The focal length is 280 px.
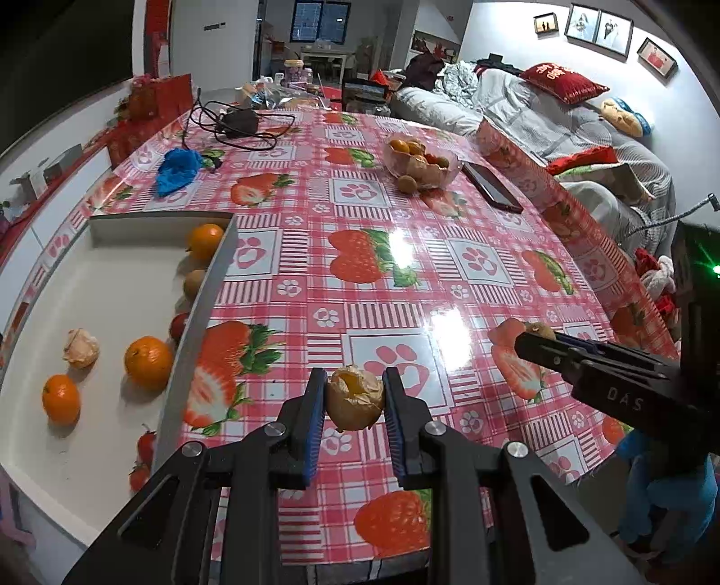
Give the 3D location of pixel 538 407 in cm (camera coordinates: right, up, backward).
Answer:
(15.8, -8.6, -18.5)

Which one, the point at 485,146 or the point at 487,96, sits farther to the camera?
the point at 487,96

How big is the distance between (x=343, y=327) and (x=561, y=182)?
1.16 meters

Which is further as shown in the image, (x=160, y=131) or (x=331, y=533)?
(x=160, y=131)

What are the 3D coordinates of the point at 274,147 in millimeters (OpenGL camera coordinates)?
(-132, 267, -397)

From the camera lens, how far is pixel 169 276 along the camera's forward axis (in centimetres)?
20.9

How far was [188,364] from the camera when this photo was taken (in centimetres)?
15.5

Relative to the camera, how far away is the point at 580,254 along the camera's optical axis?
34.0 centimetres

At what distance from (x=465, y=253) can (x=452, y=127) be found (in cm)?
154.9

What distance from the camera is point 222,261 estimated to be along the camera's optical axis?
209 millimetres

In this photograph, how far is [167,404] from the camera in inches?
4.77

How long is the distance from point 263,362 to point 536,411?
22.1 cm

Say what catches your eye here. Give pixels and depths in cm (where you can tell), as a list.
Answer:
- dark phone (493, 186): 41.8 cm
- sofa (563, 116)
- blue cloth (178, 166): 31.4 cm
- white tray (205, 305): 17.9 cm
- papery husked fruit (354, 398): 9.7 cm

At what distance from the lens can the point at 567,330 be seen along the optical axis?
248mm

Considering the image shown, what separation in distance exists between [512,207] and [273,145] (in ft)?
1.36

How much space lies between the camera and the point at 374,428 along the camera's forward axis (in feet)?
0.54

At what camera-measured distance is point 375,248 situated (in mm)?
270

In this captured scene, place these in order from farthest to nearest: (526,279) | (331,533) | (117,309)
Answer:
(526,279)
(117,309)
(331,533)
